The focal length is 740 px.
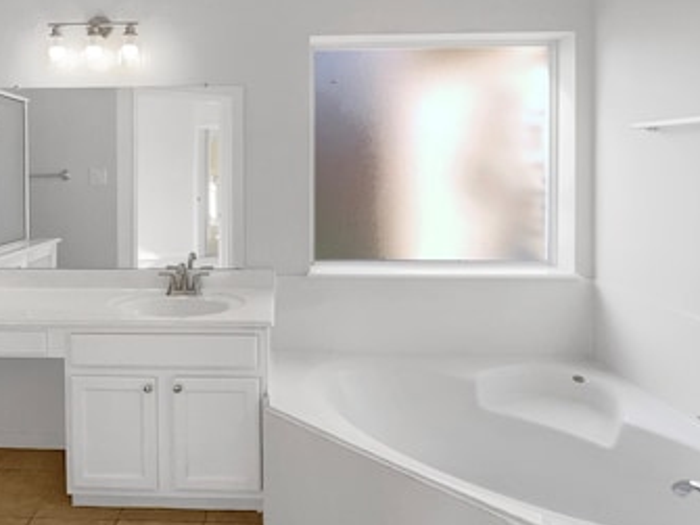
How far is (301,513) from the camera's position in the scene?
234 cm

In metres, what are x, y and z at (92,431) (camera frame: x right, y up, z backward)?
(-0.93, -0.61, -2.56)

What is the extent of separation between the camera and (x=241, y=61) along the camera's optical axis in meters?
3.07

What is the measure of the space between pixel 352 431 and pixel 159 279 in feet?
4.09

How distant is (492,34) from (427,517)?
206 centimetres

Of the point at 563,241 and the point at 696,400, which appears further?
the point at 563,241

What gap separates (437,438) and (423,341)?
468 mm

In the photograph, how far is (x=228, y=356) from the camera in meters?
2.57

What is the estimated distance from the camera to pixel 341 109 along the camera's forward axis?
332cm

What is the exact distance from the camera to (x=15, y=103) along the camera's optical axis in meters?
3.04

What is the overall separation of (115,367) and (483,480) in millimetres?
1398

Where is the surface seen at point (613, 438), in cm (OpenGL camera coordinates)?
(85, -58, -258)

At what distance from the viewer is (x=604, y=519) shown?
8.38ft

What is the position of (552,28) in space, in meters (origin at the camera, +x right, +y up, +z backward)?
(0.83, 0.98, -3.17)

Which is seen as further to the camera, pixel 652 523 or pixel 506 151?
pixel 506 151

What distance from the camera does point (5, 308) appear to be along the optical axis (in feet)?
8.86

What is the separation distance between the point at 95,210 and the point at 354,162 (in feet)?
3.85

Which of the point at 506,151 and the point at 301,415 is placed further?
the point at 506,151

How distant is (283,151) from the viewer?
3.12m

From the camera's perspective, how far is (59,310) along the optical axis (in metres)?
2.67

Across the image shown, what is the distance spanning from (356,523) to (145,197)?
5.41ft
